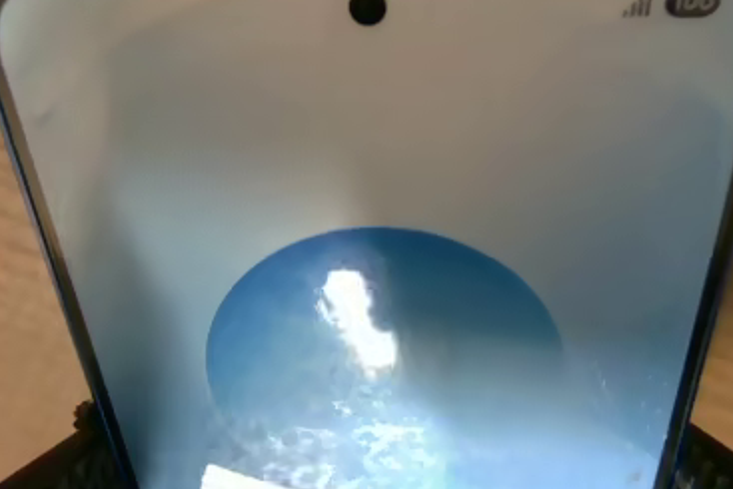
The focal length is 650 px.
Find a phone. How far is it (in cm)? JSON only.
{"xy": [384, 152], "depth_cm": 5.8}
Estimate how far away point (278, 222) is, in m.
0.062
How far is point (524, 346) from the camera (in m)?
0.068
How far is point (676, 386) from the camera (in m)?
0.070
